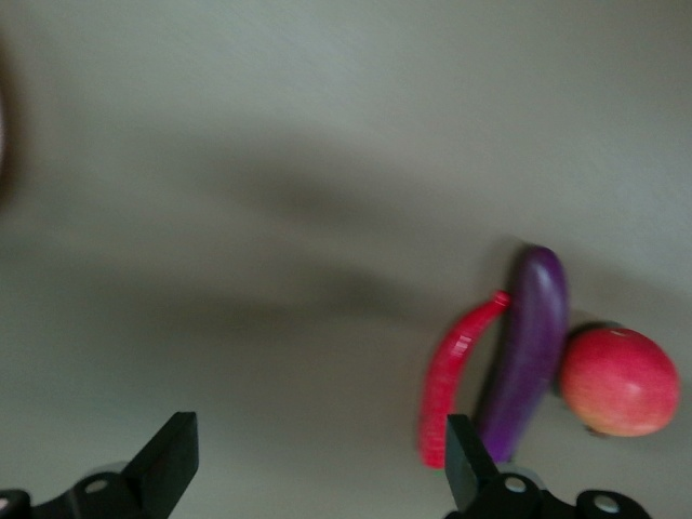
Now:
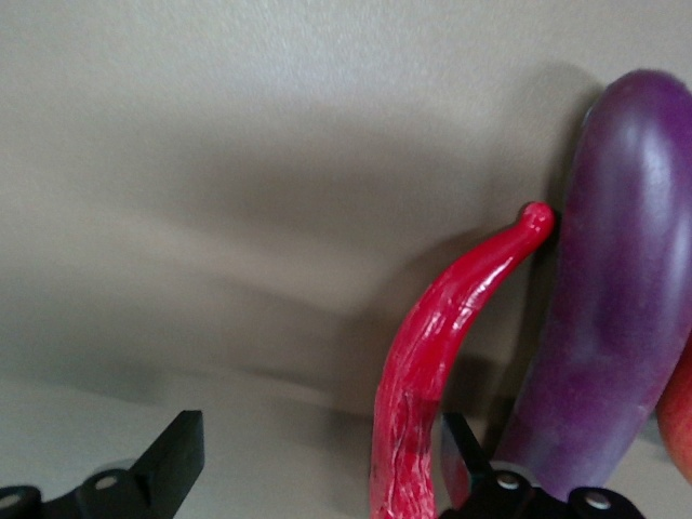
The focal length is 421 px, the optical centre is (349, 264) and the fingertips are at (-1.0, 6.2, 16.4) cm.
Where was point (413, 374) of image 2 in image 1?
[446, 370]
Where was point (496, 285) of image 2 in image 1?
[483, 329]
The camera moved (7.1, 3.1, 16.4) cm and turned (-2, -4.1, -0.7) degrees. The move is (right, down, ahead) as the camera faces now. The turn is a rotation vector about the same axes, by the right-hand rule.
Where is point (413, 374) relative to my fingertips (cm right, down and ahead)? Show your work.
Same point in image 1: (446, 370)
Lens distortion: small
Corrected for the turn = (446, 370) rotated by (2, 4.1, 0.7) degrees = (476, 358)
Parallax in x = 476 - 413 = 63 px
Pixels from centre = 476 - 349 = 127 px
Depth = (focal length × move right - pixels from centre × move ahead) / parallax = (421 × 7.1 - 127 × 16.4) / 63 = (2989.1 - 2082.8) / 63 = 906.3 / 63 = 14.4 cm
Right of the camera = (x - centre x) × depth / focal length = (413 - 349) × 14.4 / 421 = 2.2 cm
Down from the camera = (y - centre y) × depth / focal length = (374 - 264) × 14.4 / 421 = 3.8 cm
Offset = (right, down, depth) - fingertips = (2.2, 3.8, 14.4) - (-1.0, 6.2, 16.4) = (3.2, -2.4, -2.0) cm
Between the fingers? no
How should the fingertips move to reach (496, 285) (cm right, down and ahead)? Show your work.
Same point in image 1: (483, 329)
Lens distortion: small
Corrected for the turn = (483, 329) rotated by (2, 4.1, 0.7) degrees = (516, 317)
Parallax in y = 317 - 285 = 32 px
Pixels from centre = 317 - 264 = 53 px
Depth = (focal length × move down - pixels from centre × move ahead) / parallax = (421 × 3.1 - 53 × 16.4) / 32 = (1305.1 - 869.2) / 32 = 435.9 / 32 = 13.6 cm
Right of the camera = (x - centre x) × depth / focal length = (496 - 349) × 13.6 / 421 = 4.7 cm
Down from the camera = (y - centre y) × depth / focal length = (285 - 264) × 13.6 / 421 = 0.7 cm
Offset = (right, down, depth) - fingertips = (4.7, 0.7, 13.6) - (-1.0, 6.2, 16.4) = (5.7, -5.5, -2.8) cm
Between the fingers? no
